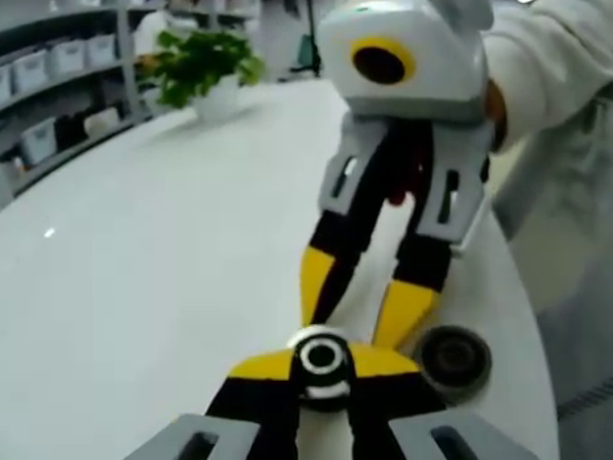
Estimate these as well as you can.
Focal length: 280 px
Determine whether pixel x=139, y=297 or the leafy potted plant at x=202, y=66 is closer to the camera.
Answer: Pixel x=139, y=297.
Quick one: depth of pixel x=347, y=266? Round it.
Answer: 0.15 metres.
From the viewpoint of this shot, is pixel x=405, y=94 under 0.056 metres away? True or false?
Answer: False.
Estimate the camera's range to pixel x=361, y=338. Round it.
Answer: 0.15 metres.
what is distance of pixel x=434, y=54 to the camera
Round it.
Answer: 0.08 metres.
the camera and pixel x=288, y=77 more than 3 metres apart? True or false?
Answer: False.
